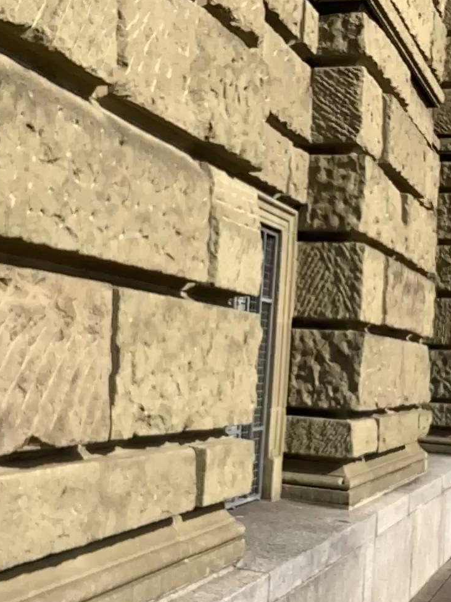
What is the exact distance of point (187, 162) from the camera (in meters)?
3.41

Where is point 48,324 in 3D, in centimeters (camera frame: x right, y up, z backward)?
(-45, -6, -254)

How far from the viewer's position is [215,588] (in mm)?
3490

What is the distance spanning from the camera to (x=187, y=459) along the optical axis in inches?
135

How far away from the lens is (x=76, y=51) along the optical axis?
8.89ft

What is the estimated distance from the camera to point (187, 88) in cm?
337

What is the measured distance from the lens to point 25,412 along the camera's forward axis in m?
2.43

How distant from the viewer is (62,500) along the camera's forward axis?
2630 mm

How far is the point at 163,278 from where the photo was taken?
321 centimetres

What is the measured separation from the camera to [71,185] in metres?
2.65
